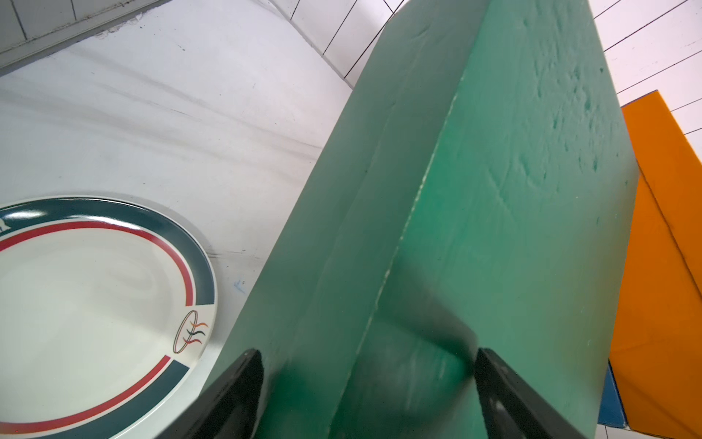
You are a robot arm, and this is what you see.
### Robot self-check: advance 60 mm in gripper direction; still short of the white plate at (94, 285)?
yes

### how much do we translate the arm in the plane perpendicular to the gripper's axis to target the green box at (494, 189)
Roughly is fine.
Slide 52 mm right and 55 mm up.

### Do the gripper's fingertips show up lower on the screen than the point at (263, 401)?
No.

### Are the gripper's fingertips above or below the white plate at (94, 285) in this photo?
The gripper's fingertips appear below the white plate at (94, 285) in the photo.

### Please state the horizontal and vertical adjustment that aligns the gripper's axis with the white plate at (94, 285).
Move the gripper 221 mm left and 50 mm down.

